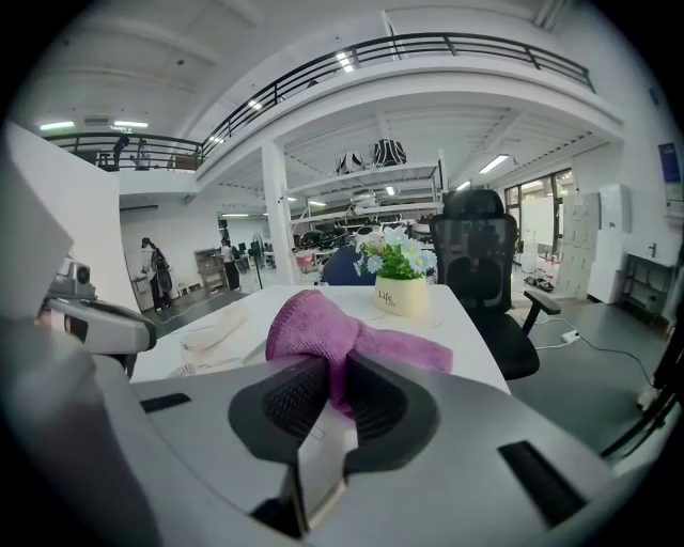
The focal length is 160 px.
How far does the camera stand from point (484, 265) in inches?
28.88

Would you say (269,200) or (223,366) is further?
(269,200)

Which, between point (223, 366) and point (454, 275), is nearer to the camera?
point (223, 366)

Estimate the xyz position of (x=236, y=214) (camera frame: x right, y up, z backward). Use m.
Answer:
(-3.131, 1.757, -4.285)

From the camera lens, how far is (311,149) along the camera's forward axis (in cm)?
263.1

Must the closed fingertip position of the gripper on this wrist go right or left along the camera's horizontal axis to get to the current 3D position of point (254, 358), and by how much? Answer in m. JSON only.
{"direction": "left", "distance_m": 0.139}

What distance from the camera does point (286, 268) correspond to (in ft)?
7.490

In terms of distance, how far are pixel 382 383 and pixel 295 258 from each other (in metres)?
2.446

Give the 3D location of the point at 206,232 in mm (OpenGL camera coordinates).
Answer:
(-3786, 1127, -3779)

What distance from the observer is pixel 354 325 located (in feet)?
0.351

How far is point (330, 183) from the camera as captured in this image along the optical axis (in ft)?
6.165

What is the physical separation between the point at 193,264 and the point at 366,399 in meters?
5.270

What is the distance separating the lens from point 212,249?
12.762ft

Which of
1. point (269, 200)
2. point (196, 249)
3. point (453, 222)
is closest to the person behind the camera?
point (453, 222)

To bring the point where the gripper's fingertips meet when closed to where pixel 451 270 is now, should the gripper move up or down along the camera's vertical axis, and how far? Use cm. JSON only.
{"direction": "up", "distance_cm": 5.9}

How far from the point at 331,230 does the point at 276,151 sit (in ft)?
4.807

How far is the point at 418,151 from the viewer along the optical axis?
2.634 m

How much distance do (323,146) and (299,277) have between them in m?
2.487

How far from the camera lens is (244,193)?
13.022ft

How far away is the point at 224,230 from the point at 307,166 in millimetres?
3051

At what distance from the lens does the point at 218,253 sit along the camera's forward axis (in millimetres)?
4071

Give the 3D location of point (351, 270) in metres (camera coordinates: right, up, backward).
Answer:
(0.083, 0.007, -1.158)

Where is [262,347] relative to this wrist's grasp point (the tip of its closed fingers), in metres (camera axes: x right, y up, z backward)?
(-0.138, -0.089, -0.163)

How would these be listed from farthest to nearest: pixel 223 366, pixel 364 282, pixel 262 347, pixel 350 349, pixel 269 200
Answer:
pixel 269 200 > pixel 364 282 > pixel 262 347 > pixel 223 366 > pixel 350 349

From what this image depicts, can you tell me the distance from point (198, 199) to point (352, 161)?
14.384ft

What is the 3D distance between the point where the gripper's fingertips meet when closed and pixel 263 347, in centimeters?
23.1

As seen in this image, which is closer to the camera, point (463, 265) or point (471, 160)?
point (463, 265)
